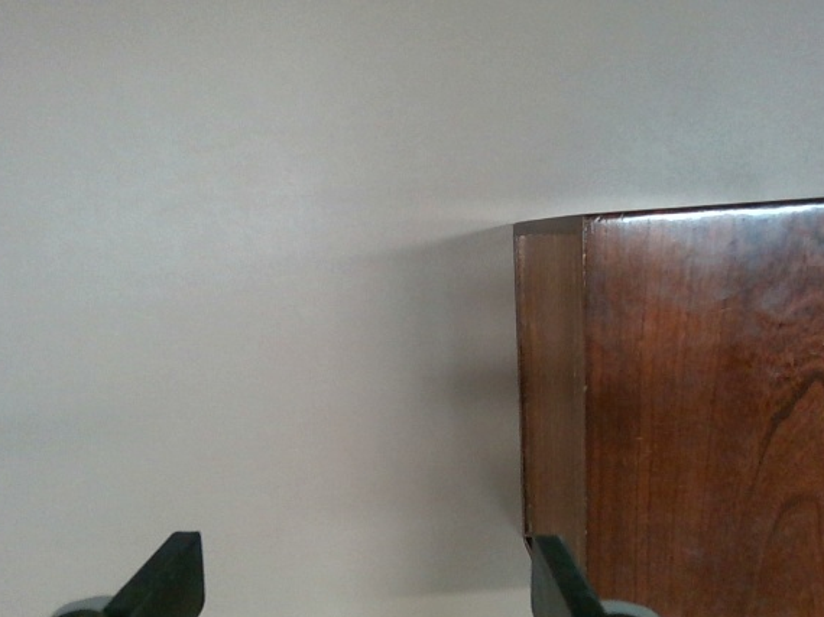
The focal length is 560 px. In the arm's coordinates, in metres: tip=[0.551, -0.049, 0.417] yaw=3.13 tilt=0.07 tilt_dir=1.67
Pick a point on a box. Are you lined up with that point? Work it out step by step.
Box: at (685, 432)
Spot straight below the gripper: (389, 347)
Gap right in the picture ≈ 0.206 m
Gap up in the picture ≈ -0.031 m
Picture right, in the arm's axes = (cos(yaw), sin(yaw)) = (cos(3.13), sin(3.13)) = (-1.000, 0.012)
Picture up, in the arm's axes = (-sin(yaw), cos(yaw)) = (-0.012, -1.000)
Move = gap right × picture right + gap up × picture up = 0.206 × (-1.000, 0.012) + (-0.031) × (-0.012, -1.000) = (-0.206, 0.033) m
Goal = tip + move = (0.551, -0.049) + (-0.206, 0.033) = (0.345, -0.016) m
Length of the move = √((-0.206)² + 0.033²) = 0.209 m
Lined up (within 0.02 m)? 0.209 ≥ 0.02, so no
